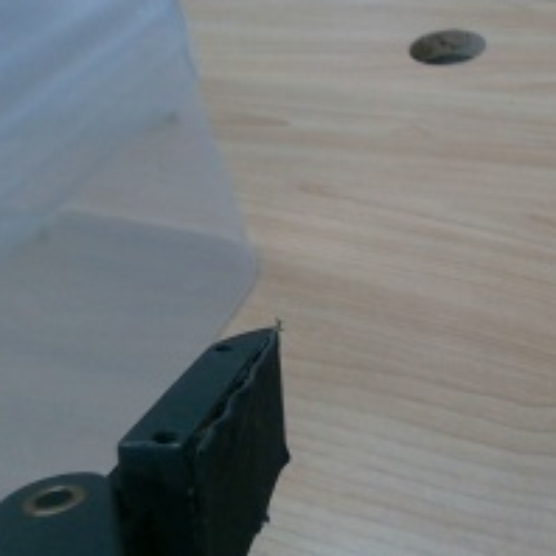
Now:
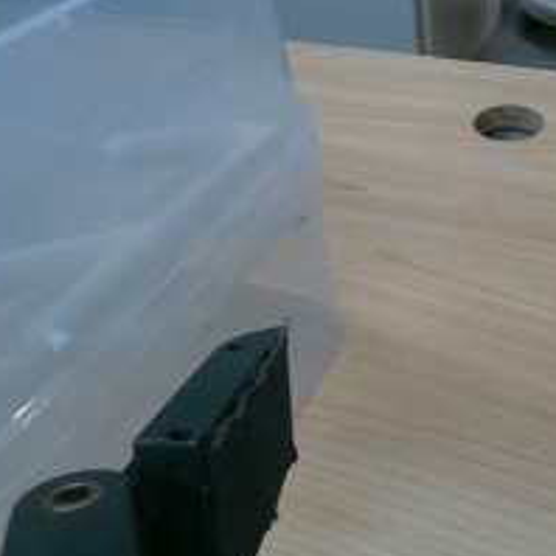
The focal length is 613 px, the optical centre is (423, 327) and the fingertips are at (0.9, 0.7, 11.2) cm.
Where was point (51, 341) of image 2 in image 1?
out of view
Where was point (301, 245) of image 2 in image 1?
[184, 160]
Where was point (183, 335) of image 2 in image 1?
out of view
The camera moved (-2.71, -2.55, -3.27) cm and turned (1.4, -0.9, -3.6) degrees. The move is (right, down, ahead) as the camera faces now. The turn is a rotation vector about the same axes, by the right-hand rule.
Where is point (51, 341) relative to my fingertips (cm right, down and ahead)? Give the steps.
In image 1: out of view, so can't triangulate
Depth by eye ~ 14.7 cm
Right of the camera = (x - centre x) * depth / focal length = (51 - 423) * 14.7 / 613 = -8.9 cm
Down from the camera = (y - centre y) * depth / focal length = (341 - 327) * 14.7 / 613 = 0.3 cm
Offset = (right, down, depth) - fingertips = (-8.9, 0.3, 14.7) - (0.9, 0.7, 11.2) = (-9.8, -0.4, 3.5) cm
Between the fingers? no
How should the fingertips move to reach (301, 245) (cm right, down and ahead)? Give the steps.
In image 1: (184, 160)
Lens distortion: small
With the camera's turn undone = (184, 160) rotated by (-1.4, 0.9, 3.6) degrees = (207, 163)
Disparity in x = 207 - 301 = -94 px
Pixels from centre = 207 - 423 = -216 px
Depth = (focal length * move right - pixels from centre * move ahead) / disparity = (613 * (-2.71) - (-216) * (-3.27)) / (-94) = (-1661.23 - 706.32) / (-94) = -2367.55 / (-94) = 25.2 cm
Right of the camera = (x - centre x) * depth / focal length = (301 - 423) * 25.2 / 613 = -5.0 cm
Down from the camera = (y - centre y) * depth / focal length = (245 - 327) * 25.2 / 613 = -3.4 cm
Offset = (right, down, depth) - fingertips = (-5.0, -3.4, 25.2) - (0.9, 0.7, 11.2) = (-5.9, -4.1, 14.0) cm
Between the fingers? no
